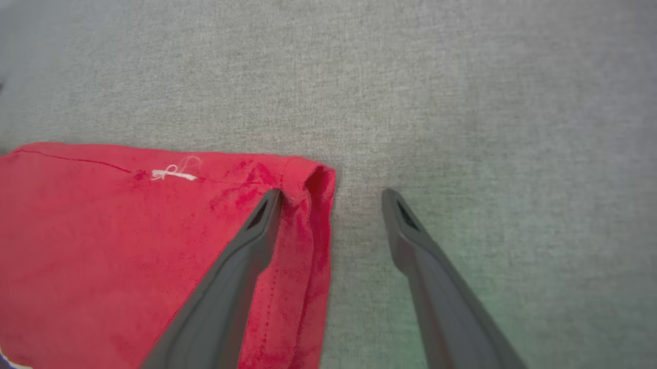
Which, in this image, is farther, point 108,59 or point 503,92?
point 108,59

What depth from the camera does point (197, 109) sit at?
13.4 centimetres

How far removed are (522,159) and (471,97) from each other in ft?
0.108

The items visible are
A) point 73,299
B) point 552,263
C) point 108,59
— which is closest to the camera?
point 552,263

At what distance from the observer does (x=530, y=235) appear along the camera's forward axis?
0.094 m

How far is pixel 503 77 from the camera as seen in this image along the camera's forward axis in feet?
0.349

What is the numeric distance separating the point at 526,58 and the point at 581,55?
2.3cm

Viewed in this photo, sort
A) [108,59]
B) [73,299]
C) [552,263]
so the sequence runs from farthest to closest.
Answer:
[108,59]
[73,299]
[552,263]

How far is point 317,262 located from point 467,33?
125 mm

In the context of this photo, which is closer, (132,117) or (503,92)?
(503,92)

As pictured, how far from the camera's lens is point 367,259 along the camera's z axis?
10.3cm

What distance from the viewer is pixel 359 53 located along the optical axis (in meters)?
0.123

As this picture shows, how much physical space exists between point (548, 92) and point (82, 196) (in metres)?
0.235

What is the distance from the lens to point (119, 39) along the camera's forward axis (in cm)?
16.4

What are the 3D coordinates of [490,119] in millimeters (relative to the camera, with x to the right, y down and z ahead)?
(69, -26, 104)

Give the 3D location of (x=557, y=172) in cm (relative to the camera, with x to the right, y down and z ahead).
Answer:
(9.1, -0.4, 9.6)

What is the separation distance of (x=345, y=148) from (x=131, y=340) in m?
0.135

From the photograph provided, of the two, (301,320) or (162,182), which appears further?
(162,182)

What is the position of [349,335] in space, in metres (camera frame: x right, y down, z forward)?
(0.009, 0.062, 0.100)

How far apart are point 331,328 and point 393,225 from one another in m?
0.052

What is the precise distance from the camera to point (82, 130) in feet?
0.495

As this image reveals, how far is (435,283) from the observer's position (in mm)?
66

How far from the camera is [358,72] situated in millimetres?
120
